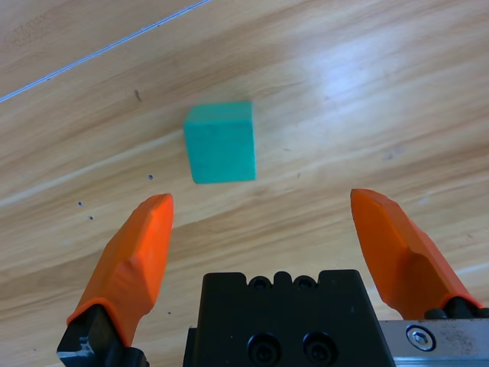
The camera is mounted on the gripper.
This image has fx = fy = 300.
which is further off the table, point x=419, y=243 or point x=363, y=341 It's point x=363, y=341.
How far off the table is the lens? The camera is at 0.205m.
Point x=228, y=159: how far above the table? It's 0.041m up.
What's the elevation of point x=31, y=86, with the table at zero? Its height is 0.000m.
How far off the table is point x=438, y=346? Its height is 0.166m.
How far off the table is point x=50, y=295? It's 0.000m up.
